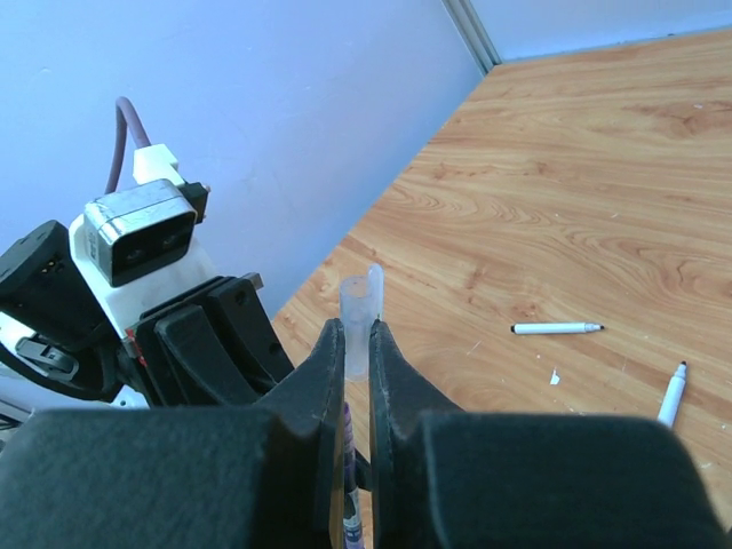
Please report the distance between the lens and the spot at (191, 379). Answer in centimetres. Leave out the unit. 21.1
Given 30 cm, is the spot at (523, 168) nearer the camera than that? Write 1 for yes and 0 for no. 0
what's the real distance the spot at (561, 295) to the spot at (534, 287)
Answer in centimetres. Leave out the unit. 3.2
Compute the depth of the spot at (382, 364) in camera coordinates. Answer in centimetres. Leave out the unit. 10.3
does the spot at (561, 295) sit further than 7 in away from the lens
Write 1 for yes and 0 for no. 1
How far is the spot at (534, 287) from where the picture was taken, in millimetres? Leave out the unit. 466
